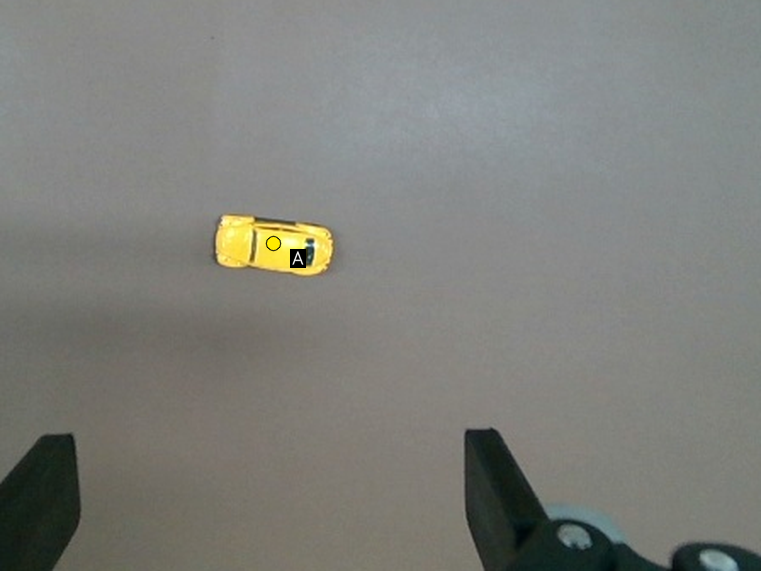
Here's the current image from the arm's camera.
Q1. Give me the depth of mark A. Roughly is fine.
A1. Approximately 573 mm.

